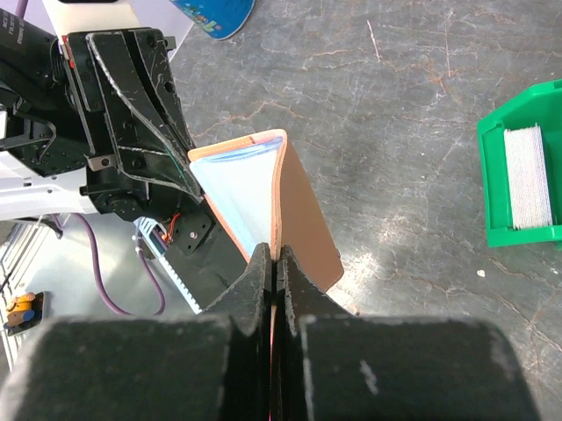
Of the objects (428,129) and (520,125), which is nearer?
(520,125)

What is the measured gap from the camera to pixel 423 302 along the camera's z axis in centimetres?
34.6

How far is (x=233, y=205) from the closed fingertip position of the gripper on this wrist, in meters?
0.070

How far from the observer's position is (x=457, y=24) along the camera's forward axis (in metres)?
0.387

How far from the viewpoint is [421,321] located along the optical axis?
0.111 feet

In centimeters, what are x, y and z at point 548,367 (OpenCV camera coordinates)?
(22.6, 13.0, 28.6)

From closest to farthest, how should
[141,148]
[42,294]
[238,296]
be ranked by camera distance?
[238,296]
[141,148]
[42,294]

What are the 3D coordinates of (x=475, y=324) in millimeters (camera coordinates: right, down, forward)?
(19, 11, 34)

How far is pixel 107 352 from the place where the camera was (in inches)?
1.26

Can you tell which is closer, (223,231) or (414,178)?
(414,178)

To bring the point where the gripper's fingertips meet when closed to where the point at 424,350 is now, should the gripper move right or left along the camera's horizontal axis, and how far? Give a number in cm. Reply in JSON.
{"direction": "right", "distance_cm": 1.6}

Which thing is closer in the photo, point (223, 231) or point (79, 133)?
point (79, 133)

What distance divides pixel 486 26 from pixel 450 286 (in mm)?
282

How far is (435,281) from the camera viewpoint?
1.130 ft

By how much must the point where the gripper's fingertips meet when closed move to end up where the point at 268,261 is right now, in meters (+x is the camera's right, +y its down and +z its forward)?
(-0.002, 0.000, -0.028)

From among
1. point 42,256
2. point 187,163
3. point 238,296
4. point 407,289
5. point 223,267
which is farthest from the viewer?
point 42,256

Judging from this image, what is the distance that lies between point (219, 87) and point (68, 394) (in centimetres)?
59.8

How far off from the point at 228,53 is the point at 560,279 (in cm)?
54.8

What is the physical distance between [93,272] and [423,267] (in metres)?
0.590

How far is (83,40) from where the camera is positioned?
220 millimetres

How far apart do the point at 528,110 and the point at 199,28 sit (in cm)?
56.8

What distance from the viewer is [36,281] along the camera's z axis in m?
0.763

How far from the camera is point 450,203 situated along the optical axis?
1.154 ft

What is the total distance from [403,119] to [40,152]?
1.261ft

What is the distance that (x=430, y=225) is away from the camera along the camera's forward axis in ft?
1.173

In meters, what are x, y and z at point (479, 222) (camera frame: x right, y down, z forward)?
(0.196, 0.010, 0.334)

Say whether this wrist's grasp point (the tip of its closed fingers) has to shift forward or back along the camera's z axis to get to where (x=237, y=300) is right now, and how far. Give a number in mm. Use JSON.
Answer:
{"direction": "back", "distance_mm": 62}
